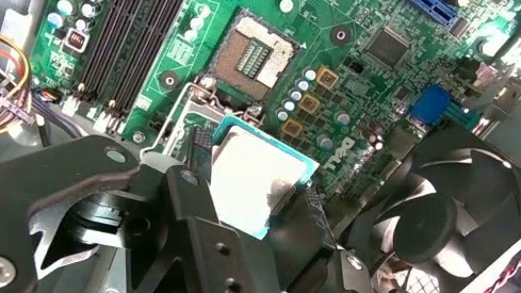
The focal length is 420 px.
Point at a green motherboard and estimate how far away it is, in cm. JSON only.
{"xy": [341, 39], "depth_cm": 24.7}
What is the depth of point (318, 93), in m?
0.263
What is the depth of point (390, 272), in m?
0.226
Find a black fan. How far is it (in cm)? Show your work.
Position in the image: (457, 205)
Endpoints: (411, 264), (502, 157)
Size in the image = sqrt((502 - 411)^2 + (264 - 157)^2) = 140 px
Physical size: about 6.1 cm
Depth = focal length * physical size / size in the image = 420 * 6.1 / 140 = 18.3 cm
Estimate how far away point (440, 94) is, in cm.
25.6
